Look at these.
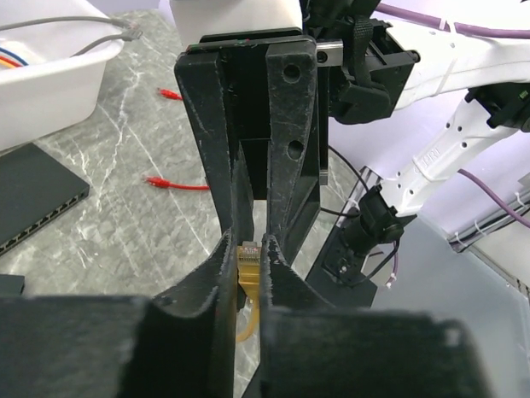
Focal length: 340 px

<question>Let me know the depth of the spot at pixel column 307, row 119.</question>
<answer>14.9 centimeters</answer>
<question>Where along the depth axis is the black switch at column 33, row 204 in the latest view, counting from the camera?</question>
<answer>40.4 centimeters</answer>
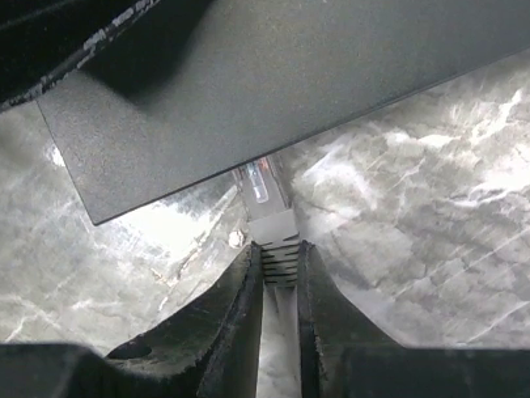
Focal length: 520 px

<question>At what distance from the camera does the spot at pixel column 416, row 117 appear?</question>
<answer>14.6 centimeters</answer>
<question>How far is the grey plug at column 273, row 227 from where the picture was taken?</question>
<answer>14.7 centimeters</answer>
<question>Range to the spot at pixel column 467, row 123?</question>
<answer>14.5 centimeters</answer>
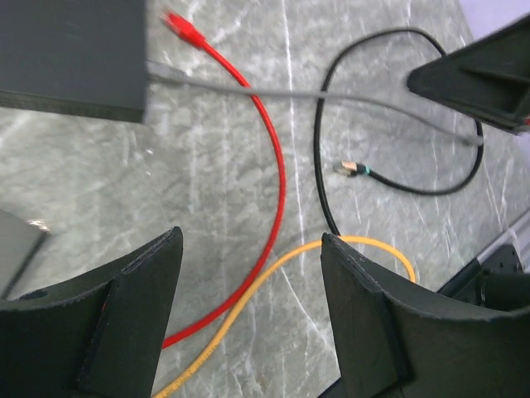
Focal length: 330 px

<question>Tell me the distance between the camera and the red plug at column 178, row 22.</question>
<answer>27.9 centimeters</answer>
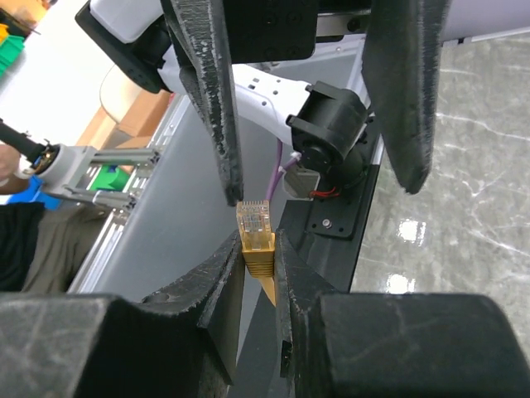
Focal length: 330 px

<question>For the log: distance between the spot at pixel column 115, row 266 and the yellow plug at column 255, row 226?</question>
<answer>62.3 centimeters</answer>
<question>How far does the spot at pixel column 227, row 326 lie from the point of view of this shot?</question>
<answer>8.5 centimeters</answer>
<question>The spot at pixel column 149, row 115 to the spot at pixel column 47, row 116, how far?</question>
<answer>100.4 centimeters</answer>
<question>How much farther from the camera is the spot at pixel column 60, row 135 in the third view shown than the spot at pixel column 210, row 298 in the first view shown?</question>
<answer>15.5 centimeters</answer>
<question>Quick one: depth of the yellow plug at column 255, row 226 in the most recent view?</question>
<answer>11.7 centimeters</answer>
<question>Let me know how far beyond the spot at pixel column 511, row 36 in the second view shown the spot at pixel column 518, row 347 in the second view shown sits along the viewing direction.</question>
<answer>3.3 centimeters</answer>
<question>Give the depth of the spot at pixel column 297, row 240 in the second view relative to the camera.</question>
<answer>14.8 centimeters</answer>
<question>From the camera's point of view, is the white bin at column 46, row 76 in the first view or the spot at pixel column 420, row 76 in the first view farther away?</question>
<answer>the white bin at column 46, row 76 in the first view</answer>
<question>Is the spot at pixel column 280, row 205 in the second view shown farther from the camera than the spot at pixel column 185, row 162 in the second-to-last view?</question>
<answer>no</answer>
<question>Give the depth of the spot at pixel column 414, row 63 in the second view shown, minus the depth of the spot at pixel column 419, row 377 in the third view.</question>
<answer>6.0 centimeters</answer>
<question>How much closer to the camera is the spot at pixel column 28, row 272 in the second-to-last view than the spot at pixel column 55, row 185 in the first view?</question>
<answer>22.2 centimeters</answer>
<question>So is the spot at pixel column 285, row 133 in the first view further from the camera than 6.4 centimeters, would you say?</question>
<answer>yes</answer>
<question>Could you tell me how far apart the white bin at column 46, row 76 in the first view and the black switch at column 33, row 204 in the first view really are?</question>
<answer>15.3 centimeters</answer>
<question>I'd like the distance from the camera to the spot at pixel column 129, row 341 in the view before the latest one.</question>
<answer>9.2 centimeters</answer>
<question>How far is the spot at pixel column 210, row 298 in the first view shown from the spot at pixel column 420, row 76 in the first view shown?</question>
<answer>27.5 centimeters</answer>
